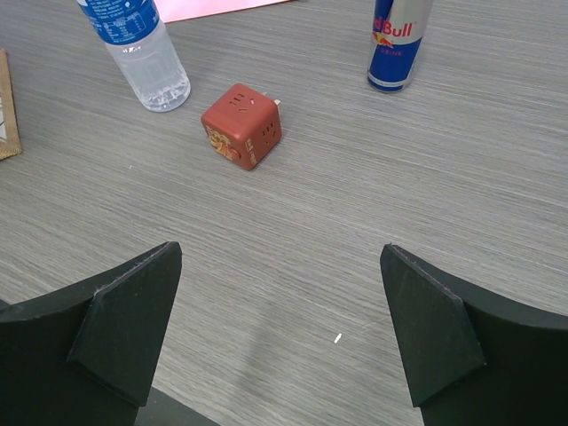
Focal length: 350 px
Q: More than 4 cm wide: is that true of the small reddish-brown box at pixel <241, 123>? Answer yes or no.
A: Yes
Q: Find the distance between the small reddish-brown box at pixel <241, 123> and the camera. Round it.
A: 32 cm
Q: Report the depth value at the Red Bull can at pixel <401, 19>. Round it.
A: 32 cm
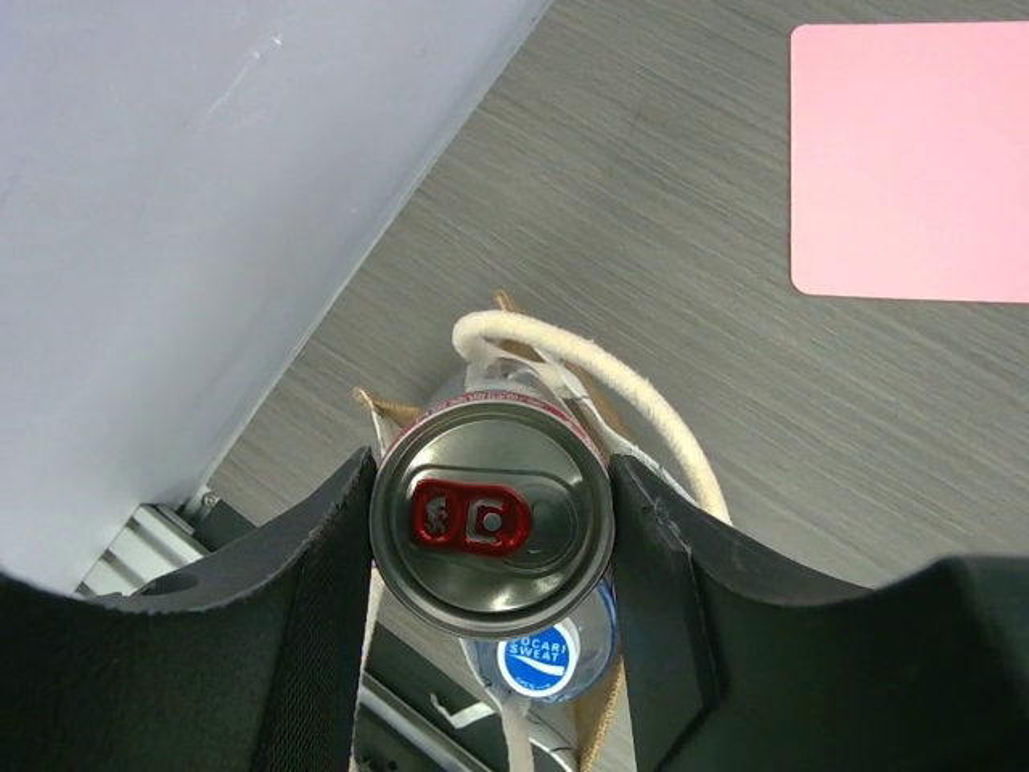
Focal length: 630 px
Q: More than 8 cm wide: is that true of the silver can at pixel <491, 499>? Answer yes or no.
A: No
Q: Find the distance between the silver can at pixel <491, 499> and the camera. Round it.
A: 13 cm
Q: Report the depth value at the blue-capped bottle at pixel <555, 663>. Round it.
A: 23 cm
